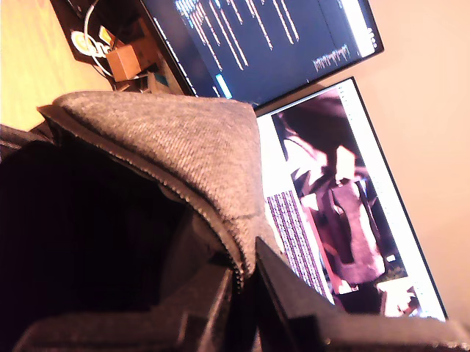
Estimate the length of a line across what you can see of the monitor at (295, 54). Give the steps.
Real size ≈ 38.0 cm
Edges: (164, 54), (374, 54)
Size in pixels = 374 − 164 = 210 px
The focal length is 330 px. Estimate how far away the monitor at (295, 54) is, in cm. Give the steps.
Distance from the camera = focal length × real size / size in pixels = 330 × 38.0 / 210 = 59.7 cm
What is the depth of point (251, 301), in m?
0.104
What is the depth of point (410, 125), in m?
0.636
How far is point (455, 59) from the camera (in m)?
0.601
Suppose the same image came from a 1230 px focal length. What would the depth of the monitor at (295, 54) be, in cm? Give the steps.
Distance from the camera = focal length × real size / size in pixels = 1230 × 38.0 / 210 = 222.6 cm
